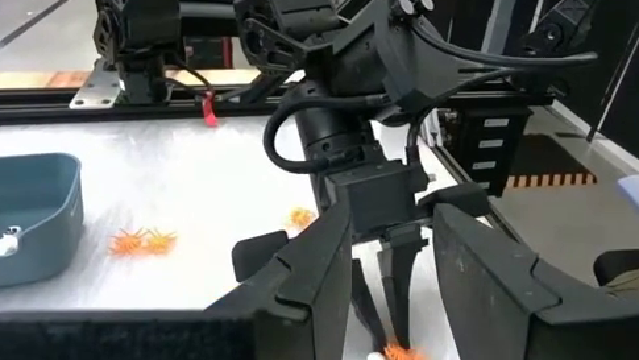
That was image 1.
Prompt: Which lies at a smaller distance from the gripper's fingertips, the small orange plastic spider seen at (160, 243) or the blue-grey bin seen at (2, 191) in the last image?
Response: small orange plastic spider

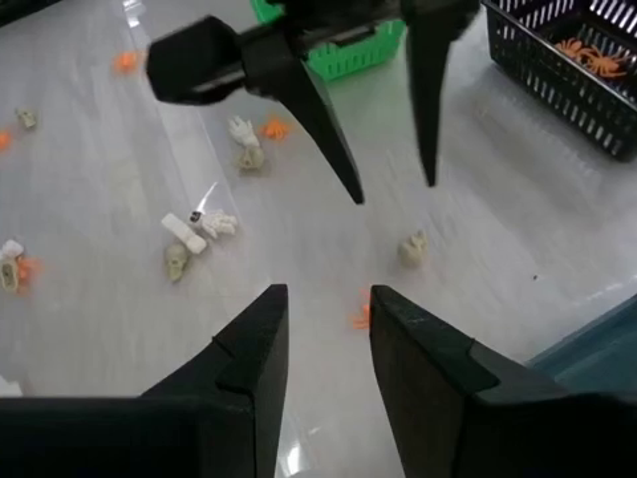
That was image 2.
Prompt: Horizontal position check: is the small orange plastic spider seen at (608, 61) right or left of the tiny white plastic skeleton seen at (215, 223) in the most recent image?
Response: right

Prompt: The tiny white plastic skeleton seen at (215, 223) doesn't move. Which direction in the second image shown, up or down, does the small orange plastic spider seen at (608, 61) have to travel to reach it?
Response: down

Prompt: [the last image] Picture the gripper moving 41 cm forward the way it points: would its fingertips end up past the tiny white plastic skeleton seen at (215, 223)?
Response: yes

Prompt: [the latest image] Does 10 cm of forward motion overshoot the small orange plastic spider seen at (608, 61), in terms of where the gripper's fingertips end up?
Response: no

